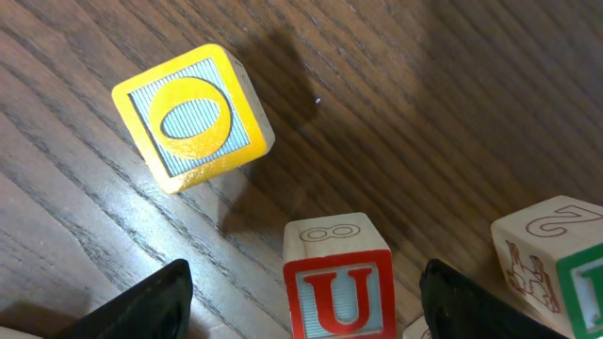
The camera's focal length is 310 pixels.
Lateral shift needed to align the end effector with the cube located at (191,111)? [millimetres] Around 26 mm to the left.
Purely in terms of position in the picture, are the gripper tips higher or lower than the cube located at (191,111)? The gripper tips are lower in the picture.
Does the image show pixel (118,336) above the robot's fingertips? No.
